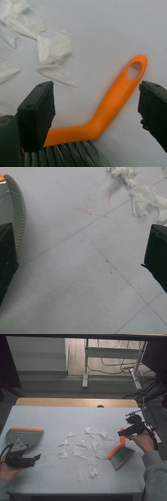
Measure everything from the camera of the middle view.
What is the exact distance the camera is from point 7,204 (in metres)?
0.191

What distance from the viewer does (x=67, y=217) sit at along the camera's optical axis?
0.189m

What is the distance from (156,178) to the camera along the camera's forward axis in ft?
0.738

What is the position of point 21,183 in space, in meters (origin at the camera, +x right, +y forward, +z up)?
(-0.075, 0.209, 0.081)

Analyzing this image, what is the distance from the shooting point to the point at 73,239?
0.579 feet

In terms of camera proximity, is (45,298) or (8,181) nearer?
(45,298)

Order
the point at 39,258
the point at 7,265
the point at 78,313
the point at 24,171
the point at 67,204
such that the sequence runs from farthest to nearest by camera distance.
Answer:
1. the point at 24,171
2. the point at 67,204
3. the point at 39,258
4. the point at 78,313
5. the point at 7,265

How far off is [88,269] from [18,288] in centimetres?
6.4

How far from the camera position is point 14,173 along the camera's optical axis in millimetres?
217

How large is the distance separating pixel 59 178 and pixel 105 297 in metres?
0.151

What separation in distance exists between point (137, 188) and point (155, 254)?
141mm

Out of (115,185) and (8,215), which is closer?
(8,215)

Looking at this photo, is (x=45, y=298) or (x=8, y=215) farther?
(x=8, y=215)

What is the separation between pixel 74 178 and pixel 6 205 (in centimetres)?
8.6

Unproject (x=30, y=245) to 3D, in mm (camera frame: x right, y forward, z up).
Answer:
(-51, 169, 4)

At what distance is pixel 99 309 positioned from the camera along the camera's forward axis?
0.478ft

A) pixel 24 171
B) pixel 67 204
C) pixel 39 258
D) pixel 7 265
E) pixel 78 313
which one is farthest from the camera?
pixel 24 171

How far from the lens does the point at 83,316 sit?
142 millimetres

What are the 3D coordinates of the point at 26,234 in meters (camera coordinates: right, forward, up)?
(-0.057, 0.175, 0.016)

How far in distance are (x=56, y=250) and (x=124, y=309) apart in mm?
78

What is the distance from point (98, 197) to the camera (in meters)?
0.205

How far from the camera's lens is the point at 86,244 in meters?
0.175
